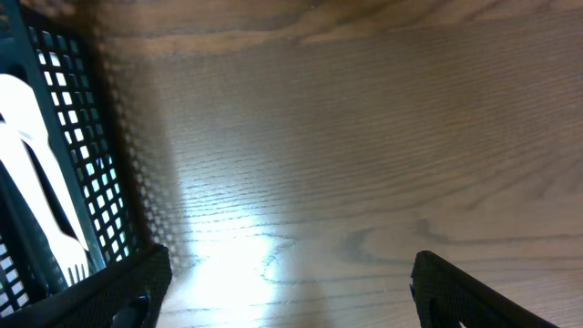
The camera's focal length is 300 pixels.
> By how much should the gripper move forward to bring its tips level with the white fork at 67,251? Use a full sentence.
Along the tool axis, the white fork at 67,251 sits beyond the tool tip by 13cm.
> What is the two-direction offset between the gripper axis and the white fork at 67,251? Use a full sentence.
To center the white fork at 67,251 on the tool axis, the gripper moves 20cm left and 11cm down.
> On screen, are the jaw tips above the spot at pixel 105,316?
Yes.
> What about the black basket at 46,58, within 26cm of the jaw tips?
yes
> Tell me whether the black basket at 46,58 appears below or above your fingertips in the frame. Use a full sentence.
In the frame, the black basket at 46,58 is above the fingertips.
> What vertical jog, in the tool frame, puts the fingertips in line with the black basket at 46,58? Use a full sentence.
The gripper's vertical error to the black basket at 46,58, expressed in its own frame, is 6cm up.
